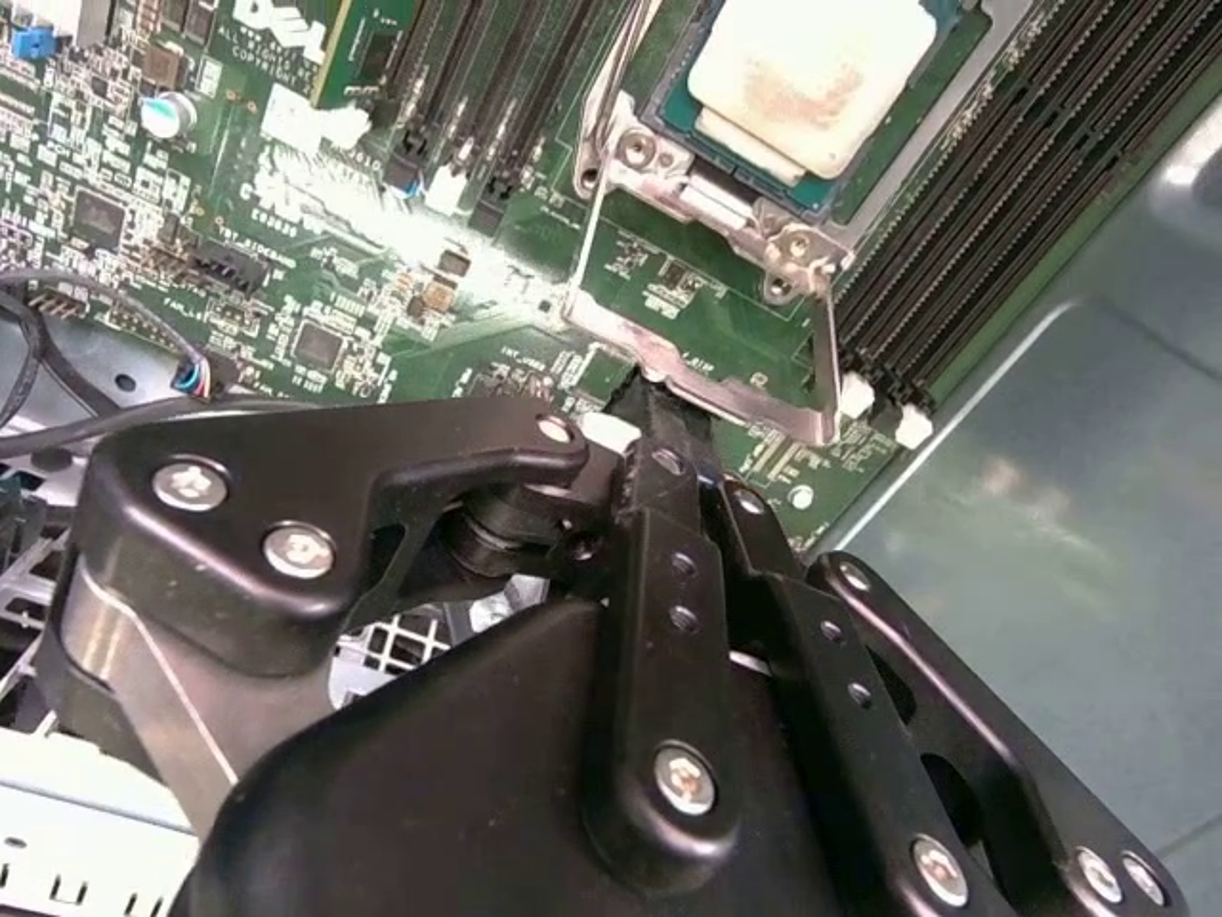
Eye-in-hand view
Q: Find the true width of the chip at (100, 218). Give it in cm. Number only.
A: 1.1
